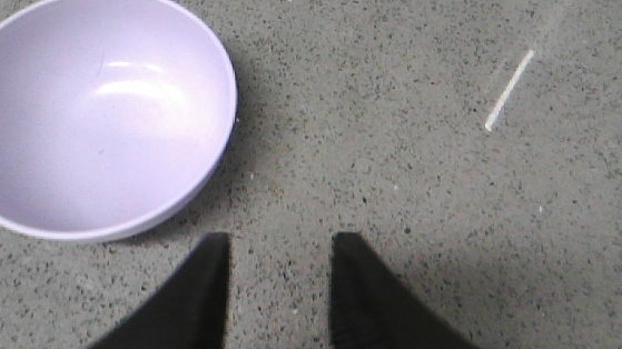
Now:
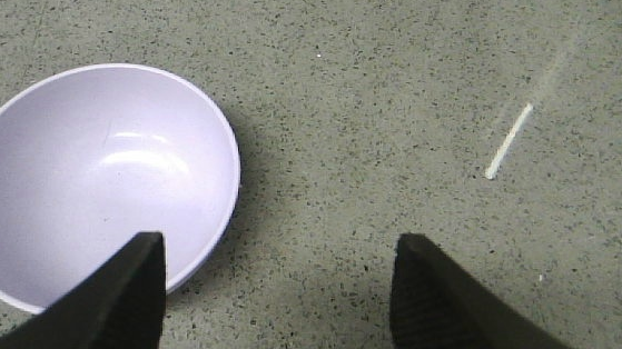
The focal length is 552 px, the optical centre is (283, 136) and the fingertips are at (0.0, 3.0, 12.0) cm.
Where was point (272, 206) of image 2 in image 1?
[269, 139]
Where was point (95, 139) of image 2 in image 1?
[88, 68]
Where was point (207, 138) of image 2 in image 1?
[204, 69]
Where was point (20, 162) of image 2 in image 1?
[10, 91]
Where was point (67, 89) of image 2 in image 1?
[57, 16]
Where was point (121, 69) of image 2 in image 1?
out of view
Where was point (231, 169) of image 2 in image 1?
[228, 102]
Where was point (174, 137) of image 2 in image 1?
[170, 68]
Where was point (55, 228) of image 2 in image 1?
[49, 159]
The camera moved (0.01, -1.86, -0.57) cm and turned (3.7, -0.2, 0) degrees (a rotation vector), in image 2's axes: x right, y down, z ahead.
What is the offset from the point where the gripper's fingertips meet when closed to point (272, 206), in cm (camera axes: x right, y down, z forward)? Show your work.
Same point in image 1: (269, 139)
Lens distortion: small
Corrected for the turn = (269, 139) rotated by (-3.7, 0.2, 0) degrees = (271, 175)
Shift in y = 175 - 206 = -31 px
Pixels from centre = 175 - 136 = 39 px
Depth = (focal length * move down - pixels from centre * move ahead) / shift = (552 * (-1.86) - 39 * (-0.57)) / (-31) = (-1026.72 - (-22.23)) / (-31) = -1004.49 / (-31) = 32.4 cm
Right of the camera = (x - centre x) * depth / focal length = (272 - 283) * 32.4 / 552 = -0.6 cm
Down from the camera = (y - centre y) * depth / focal length = (206 - 136) * 32.4 / 552 = 4.1 cm
Offset = (right, down, depth) - fingertips = (-0.6, 4.1, 32.4) - (0.0, 3.0, 12.0) = (-0.6, 1.1, 20.4) cm
Between the fingers? no
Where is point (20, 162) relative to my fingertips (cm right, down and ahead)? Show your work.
Same point in image 1: (10, 91)
Lens distortion: small
Corrected for the turn = (10, 91) rotated by (-3.7, 0.2, 0) degrees = (13, 127)
Shift in y = 127 - 162 = -35 px
Pixels from centre = 127 - 136 = -9 px
Depth = (focal length * move down - pixels from centre * move ahead) / shift = (552 * (-1.86) - (-9) * (-0.57)) / (-35) = (-1026.72 - 5.13) / (-35) = -1031.85 / (-35) = 29.5 cm
Right of the camera = (x - centre x) * depth / focal length = (20 - 283) * 29.5 / 552 = -14.1 cm
Down from the camera = (y - centre y) * depth / focal length = (162 - 136) * 29.5 / 552 = 1.4 cm
Offset = (right, down, depth) - fingertips = (-14.1, 1.4, 29.5) - (0.0, 3.0, 12.0) = (-14.1, -1.6, 17.5) cm
Between the fingers? no
